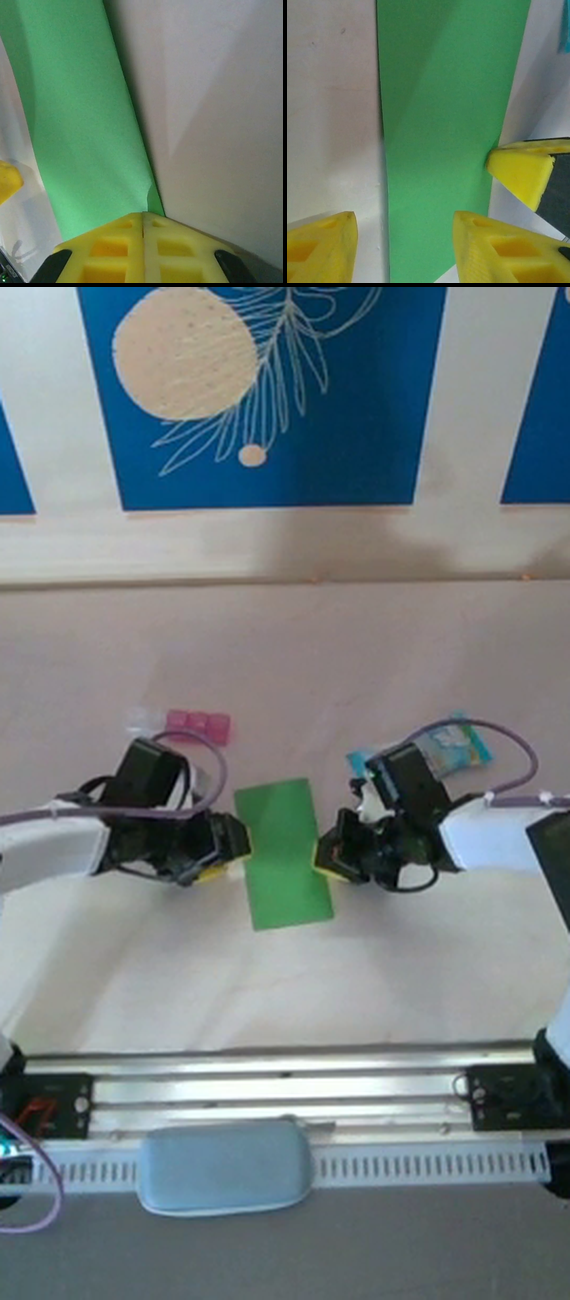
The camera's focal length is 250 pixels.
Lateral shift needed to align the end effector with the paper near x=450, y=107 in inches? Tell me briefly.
1.0in right, approximately.
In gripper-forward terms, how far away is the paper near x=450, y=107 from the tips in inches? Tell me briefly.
About 2.1in, forward only.
